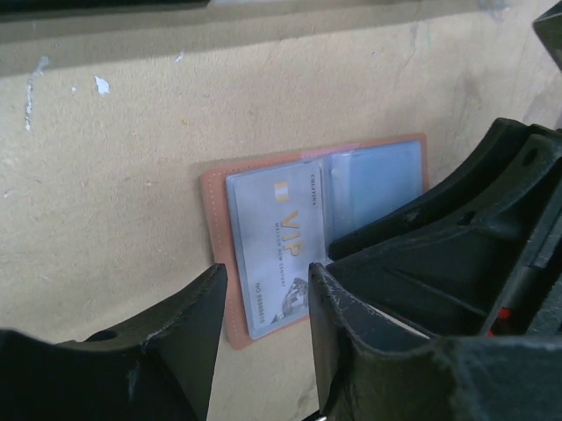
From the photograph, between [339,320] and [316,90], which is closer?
[339,320]

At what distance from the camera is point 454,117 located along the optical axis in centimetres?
25.0

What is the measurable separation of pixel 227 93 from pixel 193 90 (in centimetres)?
1.7

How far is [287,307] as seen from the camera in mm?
209

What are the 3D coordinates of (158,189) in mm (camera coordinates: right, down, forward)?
(-61, -12, 164)

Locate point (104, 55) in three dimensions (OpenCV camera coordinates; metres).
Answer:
(-0.077, -0.067, 0.144)

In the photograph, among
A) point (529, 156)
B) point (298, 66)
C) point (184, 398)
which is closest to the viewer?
point (184, 398)

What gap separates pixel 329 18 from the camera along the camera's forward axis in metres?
0.189

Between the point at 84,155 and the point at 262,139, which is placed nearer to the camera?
the point at 84,155

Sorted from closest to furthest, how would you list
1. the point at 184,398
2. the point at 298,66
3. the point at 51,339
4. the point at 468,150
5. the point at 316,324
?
the point at 184,398
the point at 316,324
the point at 51,339
the point at 298,66
the point at 468,150

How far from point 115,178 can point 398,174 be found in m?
0.172

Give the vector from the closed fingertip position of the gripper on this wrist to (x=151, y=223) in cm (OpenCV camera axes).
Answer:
(-5.7, -2.0, 1.7)

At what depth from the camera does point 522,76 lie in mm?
277

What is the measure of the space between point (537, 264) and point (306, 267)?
0.380ft

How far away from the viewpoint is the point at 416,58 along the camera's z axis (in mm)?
223

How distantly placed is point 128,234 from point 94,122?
5.3cm

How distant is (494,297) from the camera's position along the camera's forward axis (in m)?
0.148

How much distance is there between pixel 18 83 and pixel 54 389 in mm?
140

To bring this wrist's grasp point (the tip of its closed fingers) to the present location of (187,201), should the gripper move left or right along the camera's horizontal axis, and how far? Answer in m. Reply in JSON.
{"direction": "left", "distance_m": 0.041}

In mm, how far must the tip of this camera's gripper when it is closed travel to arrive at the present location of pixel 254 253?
45

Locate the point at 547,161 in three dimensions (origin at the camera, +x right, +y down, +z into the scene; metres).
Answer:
(0.095, -0.019, 0.123)

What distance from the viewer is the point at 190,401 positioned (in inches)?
3.43

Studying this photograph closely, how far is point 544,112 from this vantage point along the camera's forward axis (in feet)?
0.986

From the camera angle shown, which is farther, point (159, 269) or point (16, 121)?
point (159, 269)

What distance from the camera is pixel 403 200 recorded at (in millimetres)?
236

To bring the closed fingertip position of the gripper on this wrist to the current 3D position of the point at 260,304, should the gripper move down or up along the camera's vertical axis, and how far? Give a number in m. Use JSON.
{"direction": "down", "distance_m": 0.029}

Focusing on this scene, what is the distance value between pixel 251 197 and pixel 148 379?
13.2 cm
